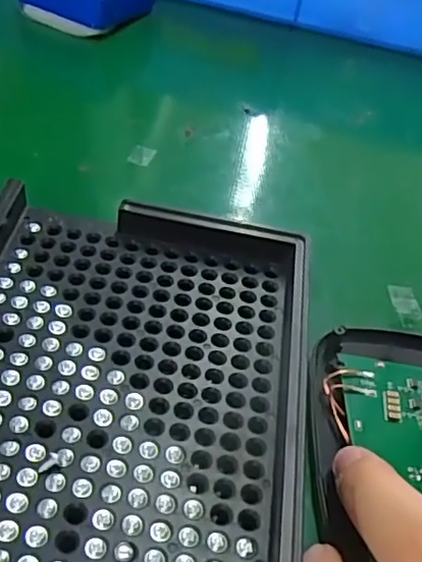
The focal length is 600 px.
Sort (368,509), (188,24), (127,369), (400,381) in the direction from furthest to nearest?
(188,24)
(400,381)
(127,369)
(368,509)

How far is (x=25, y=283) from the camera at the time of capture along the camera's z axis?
0.535 feet

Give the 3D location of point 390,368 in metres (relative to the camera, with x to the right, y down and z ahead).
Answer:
(0.051, 0.025, 0.172)

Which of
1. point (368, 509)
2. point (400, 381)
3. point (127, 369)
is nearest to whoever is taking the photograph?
point (368, 509)

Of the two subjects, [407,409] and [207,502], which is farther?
[407,409]

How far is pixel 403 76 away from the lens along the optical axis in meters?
0.34

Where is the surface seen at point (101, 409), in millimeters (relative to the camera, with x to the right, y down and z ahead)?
(-26, 30, 139)

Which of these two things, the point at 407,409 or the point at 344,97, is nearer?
the point at 407,409

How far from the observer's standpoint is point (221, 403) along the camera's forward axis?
14.5cm

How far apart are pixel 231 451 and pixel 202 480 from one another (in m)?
0.01

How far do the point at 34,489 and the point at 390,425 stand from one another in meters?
0.09

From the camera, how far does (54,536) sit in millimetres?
116

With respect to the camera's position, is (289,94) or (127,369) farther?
(289,94)

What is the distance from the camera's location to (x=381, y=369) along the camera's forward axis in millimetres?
171

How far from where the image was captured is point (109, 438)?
0.13m

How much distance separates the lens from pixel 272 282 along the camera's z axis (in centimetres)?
17.7

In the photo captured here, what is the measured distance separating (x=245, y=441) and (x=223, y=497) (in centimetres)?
1.5

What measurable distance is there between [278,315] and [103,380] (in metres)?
0.05

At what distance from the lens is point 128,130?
34.1cm

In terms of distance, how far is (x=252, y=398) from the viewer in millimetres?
147

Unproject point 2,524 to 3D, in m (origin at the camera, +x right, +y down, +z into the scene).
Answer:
(-0.042, 0.049, 0.116)

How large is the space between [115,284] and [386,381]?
8.0 centimetres

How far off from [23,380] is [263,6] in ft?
0.90
